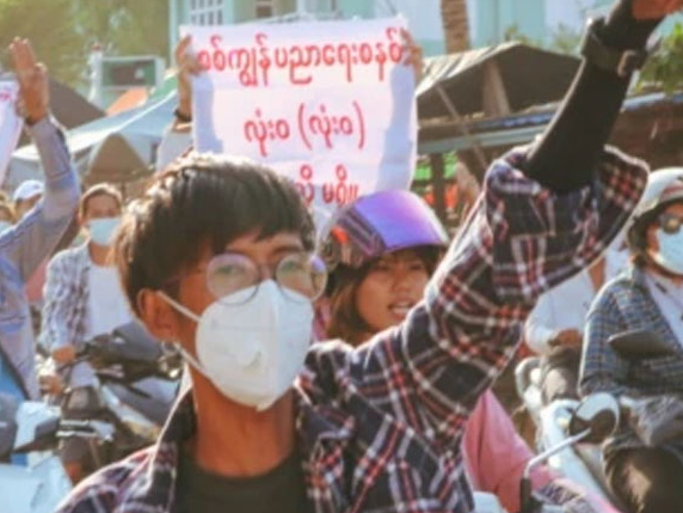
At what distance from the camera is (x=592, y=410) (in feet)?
21.4

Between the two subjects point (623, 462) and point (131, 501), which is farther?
point (623, 462)

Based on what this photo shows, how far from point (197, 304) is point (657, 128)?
16.4 meters

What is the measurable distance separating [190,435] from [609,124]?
798 millimetres

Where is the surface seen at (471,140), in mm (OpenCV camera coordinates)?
(1094, -979, 20830)

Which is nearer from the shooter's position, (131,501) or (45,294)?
(131,501)

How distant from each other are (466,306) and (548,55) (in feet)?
60.9

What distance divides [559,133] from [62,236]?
15.7 feet

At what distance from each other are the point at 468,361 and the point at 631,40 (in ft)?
1.61

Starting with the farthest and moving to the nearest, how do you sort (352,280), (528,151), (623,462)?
1. (623,462)
2. (352,280)
3. (528,151)

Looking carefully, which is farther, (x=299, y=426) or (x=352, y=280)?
(x=352, y=280)

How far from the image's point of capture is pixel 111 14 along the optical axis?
52.3 meters

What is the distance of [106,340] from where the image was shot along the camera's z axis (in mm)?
7490

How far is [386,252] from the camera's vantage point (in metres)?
5.09

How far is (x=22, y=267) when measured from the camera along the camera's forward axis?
752 cm

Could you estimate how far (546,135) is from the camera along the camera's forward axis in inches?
117

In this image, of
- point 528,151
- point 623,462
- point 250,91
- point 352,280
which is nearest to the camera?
point 528,151

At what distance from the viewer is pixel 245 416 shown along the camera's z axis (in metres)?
3.37

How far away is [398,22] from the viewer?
394 inches

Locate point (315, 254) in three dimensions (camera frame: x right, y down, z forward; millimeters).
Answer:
(-37, -3, 3549)

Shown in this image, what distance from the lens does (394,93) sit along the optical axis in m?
9.98

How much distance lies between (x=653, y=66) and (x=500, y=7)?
91.5ft

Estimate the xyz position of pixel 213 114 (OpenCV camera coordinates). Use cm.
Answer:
(-51, -57, 986)
